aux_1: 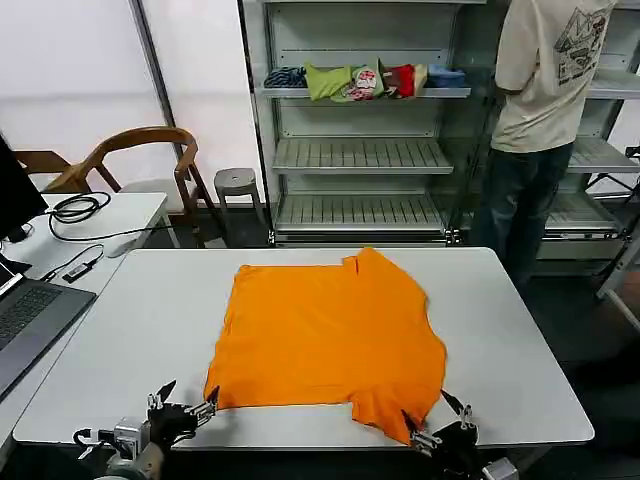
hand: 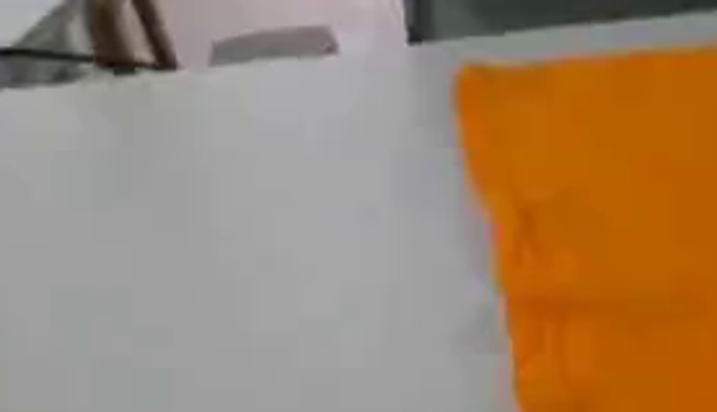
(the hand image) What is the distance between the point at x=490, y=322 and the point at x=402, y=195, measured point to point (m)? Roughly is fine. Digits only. 0.12
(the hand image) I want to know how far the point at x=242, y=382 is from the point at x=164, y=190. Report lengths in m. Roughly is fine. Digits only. 0.19
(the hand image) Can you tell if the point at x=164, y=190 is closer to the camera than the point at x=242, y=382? no
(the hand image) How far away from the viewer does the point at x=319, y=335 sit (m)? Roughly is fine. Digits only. 0.35
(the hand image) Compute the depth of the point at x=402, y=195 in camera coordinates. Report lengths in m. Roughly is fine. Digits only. 0.44
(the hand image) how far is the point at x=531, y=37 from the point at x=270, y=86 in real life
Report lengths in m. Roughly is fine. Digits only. 0.19
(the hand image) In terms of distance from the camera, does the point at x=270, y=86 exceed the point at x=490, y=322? yes
